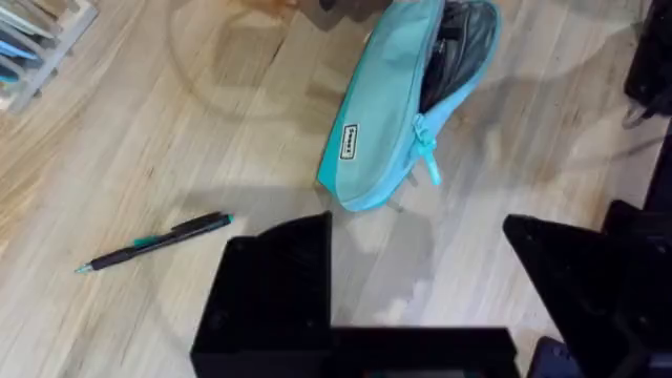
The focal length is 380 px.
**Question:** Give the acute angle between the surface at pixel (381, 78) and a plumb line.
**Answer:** 46 degrees.

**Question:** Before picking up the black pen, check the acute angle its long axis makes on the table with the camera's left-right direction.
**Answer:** 20 degrees.

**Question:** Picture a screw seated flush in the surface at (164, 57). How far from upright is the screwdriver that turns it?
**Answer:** 0 degrees.

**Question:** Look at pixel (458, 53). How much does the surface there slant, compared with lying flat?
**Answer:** 68 degrees.

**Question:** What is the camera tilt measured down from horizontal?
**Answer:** 80 degrees.

